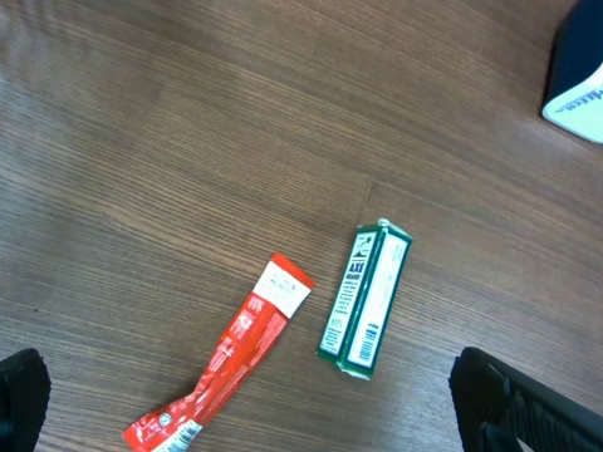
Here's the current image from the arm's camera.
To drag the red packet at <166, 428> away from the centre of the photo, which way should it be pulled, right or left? Left.
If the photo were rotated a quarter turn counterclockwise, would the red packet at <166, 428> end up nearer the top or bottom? Bottom.
